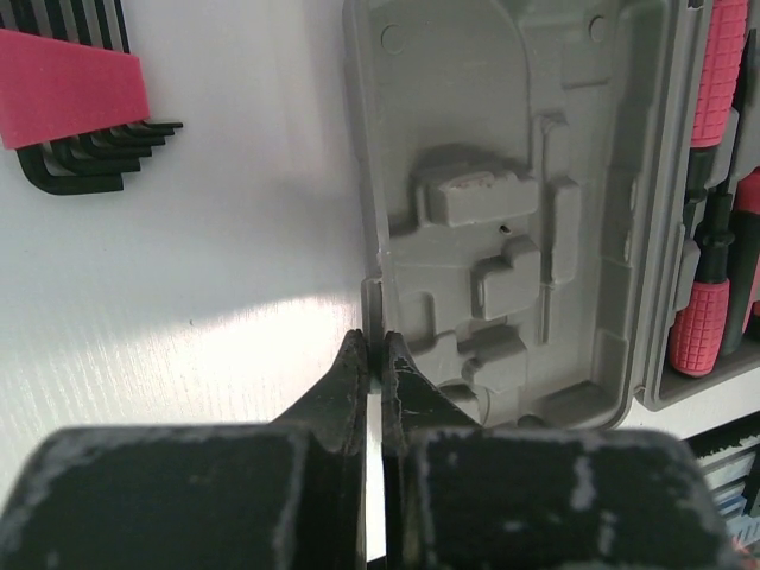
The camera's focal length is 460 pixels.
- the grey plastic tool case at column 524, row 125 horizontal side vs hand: right
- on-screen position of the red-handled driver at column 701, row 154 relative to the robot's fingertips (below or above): above
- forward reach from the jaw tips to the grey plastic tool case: 0.075 m
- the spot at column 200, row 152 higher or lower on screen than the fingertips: higher
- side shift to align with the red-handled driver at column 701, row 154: right: 0.135 m
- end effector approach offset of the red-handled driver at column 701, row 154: 0.081 m
